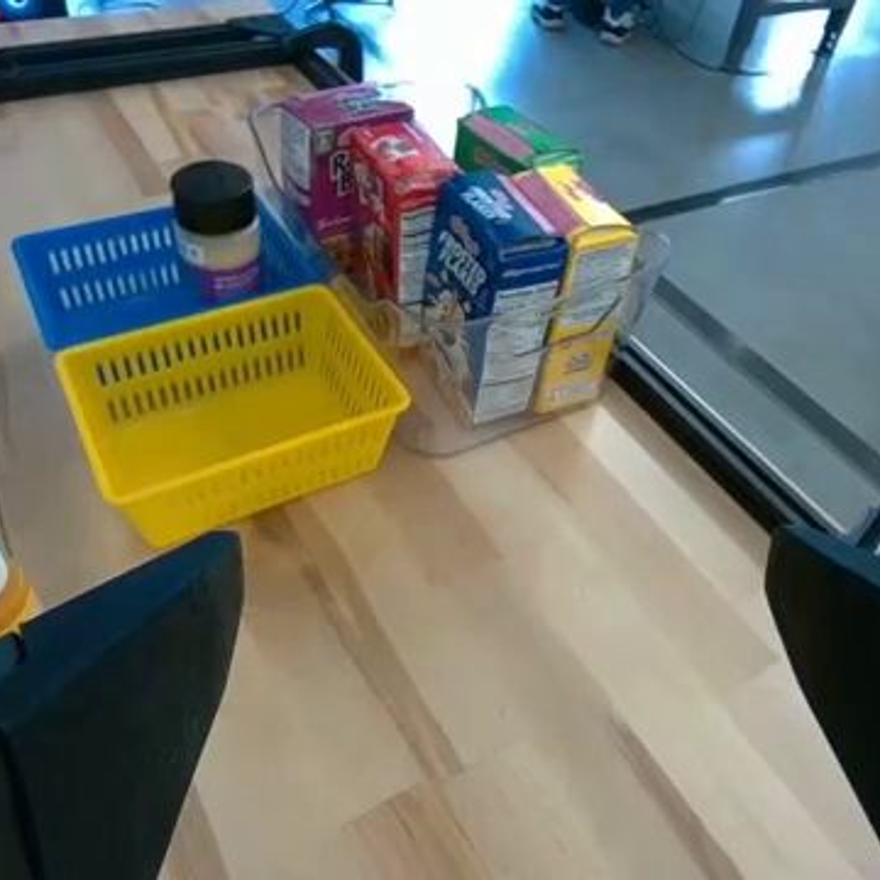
Estimate the sideways and vertical offset of the dark jar at pixel (213,221) from the gripper's line of sight. Answer in a sentence.
Answer:
Translate 136 millimeters to the left and 16 millimeters up.
Please say distance from gripper finger tip until the yellow tray at pixel (240,402). Tell me briefly.
Answer:
Estimated at 385 millimeters.
How far must I push the gripper forward so the fingertips line up with the dark jar at pixel (213,221)? Tell me briefly.
Answer:
Approx. 341 millimeters.
